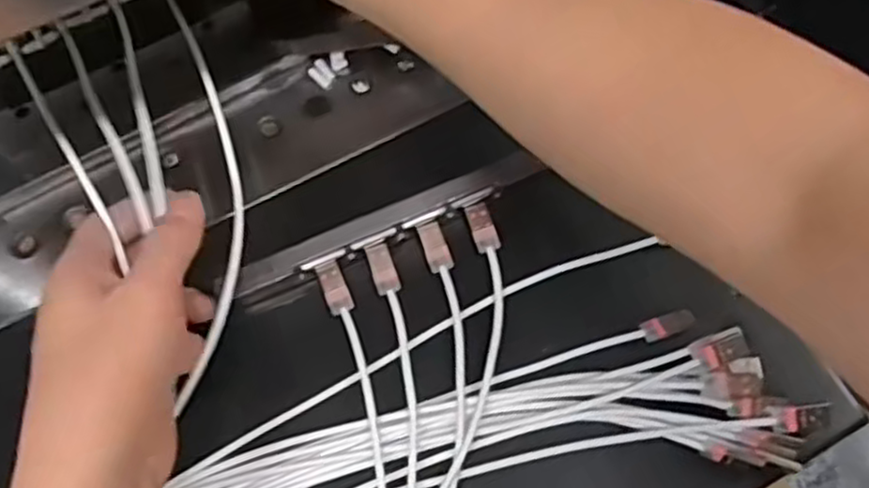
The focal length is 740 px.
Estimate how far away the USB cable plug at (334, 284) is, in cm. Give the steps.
Endpoints: (320, 264), (340, 314)
Actual span ≈ 2.8 cm
Span in pixels = √((340 - 320)² + (314 - 264)²) = 54 px
Distance = focal length · actual span / span in pixels = 740 · 2.8 / 54 = 38.4 cm
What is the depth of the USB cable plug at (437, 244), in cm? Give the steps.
Endpoints: (422, 224), (438, 272)
Actual span ≈ 2.7 cm
Span in pixels = √((438 - 422)² + (272 - 224)²) = 51 px
Distance = focal length · actual span / span in pixels = 740 · 2.7 / 51 = 39.2 cm
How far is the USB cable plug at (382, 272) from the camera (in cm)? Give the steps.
Endpoints: (370, 245), (386, 294)
Actual span ≈ 2.7 cm
Span in pixels = √((386 - 370)² + (294 - 245)²) = 52 px
Distance = focal length · actual span / span in pixels = 740 · 2.7 / 52 = 38.4 cm
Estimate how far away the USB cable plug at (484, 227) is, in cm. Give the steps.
Endpoints: (474, 204), (489, 249)
Actual span ≈ 2.6 cm
Span in pixels = √((489 - 474)² + (249 - 204)²) = 47 px
Distance = focal length · actual span / span in pixels = 740 · 2.6 / 47 = 40.9 cm
